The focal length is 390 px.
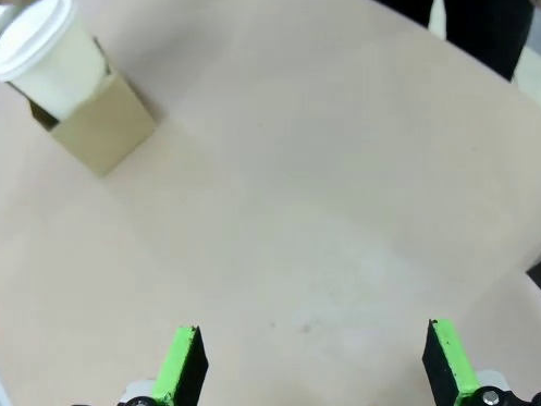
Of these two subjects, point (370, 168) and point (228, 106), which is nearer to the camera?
point (370, 168)

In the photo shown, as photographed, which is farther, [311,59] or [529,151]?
[311,59]

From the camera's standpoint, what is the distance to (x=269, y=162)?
1.156 feet

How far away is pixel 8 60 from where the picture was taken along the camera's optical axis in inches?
9.93

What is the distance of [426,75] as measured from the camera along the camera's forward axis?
0.352m

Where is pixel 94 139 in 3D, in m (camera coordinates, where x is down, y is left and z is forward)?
(-0.063, 0.171, 0.357)

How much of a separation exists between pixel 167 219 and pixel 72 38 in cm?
18.3

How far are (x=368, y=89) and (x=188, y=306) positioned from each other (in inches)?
10.03

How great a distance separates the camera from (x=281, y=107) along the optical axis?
0.374 m

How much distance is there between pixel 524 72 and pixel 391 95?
135.4 centimetres

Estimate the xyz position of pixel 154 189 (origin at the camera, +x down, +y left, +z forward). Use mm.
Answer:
(-13, 112, 371)

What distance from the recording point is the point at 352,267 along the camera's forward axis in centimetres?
29.9

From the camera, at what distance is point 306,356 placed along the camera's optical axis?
0.917 feet

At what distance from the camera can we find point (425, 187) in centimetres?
31.0

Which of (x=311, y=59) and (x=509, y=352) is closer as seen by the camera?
(x=509, y=352)

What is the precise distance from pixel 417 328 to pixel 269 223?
0.145m

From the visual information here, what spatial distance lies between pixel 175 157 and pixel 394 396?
28.8 centimetres

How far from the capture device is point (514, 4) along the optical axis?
452mm

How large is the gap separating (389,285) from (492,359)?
0.100 metres

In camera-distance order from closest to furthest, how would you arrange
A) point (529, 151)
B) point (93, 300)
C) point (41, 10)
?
1. point (41, 10)
2. point (529, 151)
3. point (93, 300)

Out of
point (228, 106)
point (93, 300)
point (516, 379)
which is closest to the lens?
point (516, 379)

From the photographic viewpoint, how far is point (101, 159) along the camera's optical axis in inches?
14.91

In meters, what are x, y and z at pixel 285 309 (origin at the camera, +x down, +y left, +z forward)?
(0.082, -0.011, 0.297)
